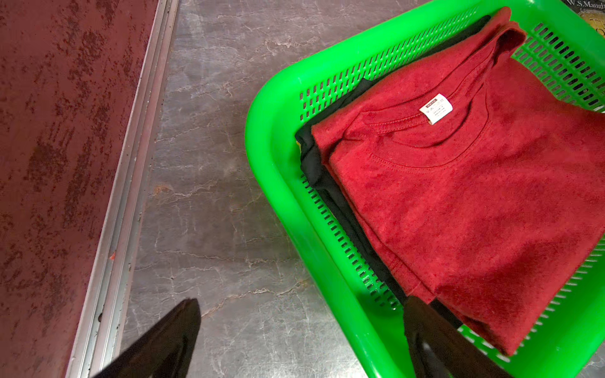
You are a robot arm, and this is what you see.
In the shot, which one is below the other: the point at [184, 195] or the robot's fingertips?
In the shot, the robot's fingertips are below the point at [184, 195].
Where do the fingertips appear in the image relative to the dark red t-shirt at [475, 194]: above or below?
In the image, the fingertips are below the dark red t-shirt at [475, 194].
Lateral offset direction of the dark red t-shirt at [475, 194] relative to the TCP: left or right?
Should be right.
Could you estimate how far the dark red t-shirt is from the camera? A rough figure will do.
21 cm, roughly.
